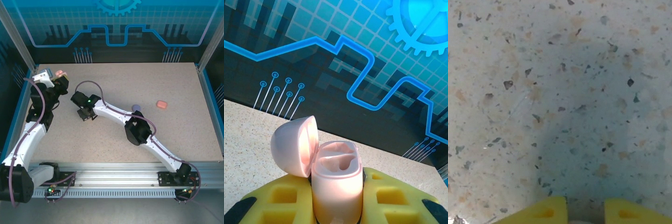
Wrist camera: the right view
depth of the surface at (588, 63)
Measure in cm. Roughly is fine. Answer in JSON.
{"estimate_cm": 9}
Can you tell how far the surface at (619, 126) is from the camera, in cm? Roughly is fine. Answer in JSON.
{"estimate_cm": 9}
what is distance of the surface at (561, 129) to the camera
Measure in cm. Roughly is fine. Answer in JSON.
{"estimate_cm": 10}
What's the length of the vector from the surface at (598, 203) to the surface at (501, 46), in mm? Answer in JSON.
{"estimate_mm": 56}
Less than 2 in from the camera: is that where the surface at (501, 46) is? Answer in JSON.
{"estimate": false}
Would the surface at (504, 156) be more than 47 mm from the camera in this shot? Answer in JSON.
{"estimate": true}
